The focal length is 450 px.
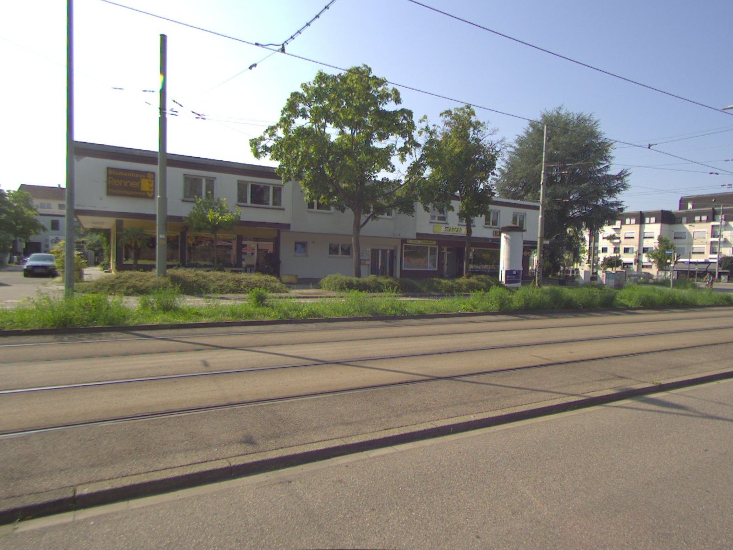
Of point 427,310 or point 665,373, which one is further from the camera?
point 427,310

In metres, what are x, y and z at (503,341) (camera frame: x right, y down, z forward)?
(2.83, 1.33, 9.46)

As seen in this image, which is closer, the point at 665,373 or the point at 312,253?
the point at 665,373

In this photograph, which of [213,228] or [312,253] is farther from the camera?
[312,253]

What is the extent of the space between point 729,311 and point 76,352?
2183cm

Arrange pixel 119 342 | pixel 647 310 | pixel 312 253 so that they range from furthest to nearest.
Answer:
1. pixel 312 253
2. pixel 647 310
3. pixel 119 342

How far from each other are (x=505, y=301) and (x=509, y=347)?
6.54 meters

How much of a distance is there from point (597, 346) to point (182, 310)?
9141 mm

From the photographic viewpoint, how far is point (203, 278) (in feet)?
64.0

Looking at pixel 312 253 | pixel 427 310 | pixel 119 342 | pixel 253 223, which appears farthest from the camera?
pixel 312 253

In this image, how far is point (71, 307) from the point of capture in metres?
8.93

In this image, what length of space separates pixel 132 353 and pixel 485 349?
612cm

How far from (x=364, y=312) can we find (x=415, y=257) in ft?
95.6

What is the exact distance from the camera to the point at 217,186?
87.6ft

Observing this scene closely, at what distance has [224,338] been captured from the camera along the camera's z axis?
861cm

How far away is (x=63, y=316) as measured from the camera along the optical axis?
866 cm

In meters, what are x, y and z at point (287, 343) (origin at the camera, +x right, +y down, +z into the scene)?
(-1.48, 1.23, 8.33)

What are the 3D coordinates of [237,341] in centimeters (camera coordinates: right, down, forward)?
(-247, 122, 852)

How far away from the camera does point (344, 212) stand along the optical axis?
102 ft

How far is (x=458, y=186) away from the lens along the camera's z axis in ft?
85.5

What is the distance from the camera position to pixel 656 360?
813 cm

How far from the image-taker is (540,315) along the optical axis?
1462 cm

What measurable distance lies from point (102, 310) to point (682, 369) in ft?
34.8
